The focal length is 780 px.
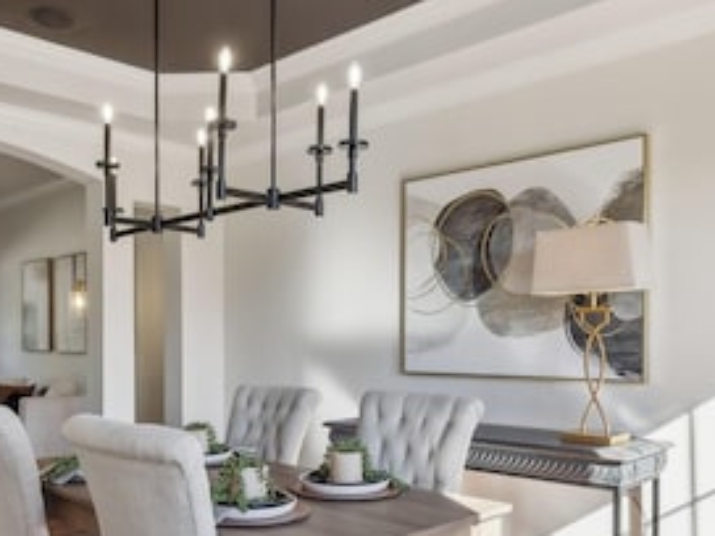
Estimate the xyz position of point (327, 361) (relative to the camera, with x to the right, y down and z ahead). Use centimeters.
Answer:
(-19, 55, 453)

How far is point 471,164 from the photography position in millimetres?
3949

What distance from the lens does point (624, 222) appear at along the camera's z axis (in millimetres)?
3186

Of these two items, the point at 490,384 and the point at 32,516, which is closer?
the point at 32,516

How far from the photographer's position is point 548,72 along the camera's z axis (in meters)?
3.71

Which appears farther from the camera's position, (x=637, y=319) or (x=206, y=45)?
(x=206, y=45)

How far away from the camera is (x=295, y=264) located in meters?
4.79

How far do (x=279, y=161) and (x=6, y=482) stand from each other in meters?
3.19

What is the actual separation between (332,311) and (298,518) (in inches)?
103

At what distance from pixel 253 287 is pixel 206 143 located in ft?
8.23

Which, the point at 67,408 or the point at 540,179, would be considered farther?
the point at 67,408

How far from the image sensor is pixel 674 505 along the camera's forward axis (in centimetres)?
320

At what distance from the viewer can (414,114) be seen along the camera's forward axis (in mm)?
4228

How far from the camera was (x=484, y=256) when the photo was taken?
3.81 metres

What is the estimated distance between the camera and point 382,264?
14.1ft

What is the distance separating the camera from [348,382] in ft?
14.5

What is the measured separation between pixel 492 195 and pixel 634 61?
2.62 ft

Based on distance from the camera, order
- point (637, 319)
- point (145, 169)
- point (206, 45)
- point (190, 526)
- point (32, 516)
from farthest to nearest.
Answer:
point (145, 169), point (206, 45), point (637, 319), point (32, 516), point (190, 526)

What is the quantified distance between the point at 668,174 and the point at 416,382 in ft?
5.02

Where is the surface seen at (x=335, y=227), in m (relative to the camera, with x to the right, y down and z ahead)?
(-0.15, -0.22, 4.55)

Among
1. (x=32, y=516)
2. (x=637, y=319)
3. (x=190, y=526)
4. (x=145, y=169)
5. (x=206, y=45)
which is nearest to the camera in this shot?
(x=190, y=526)

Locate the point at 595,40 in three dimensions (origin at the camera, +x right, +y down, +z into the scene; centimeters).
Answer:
(98, -94, 352)

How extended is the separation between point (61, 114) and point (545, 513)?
329 cm
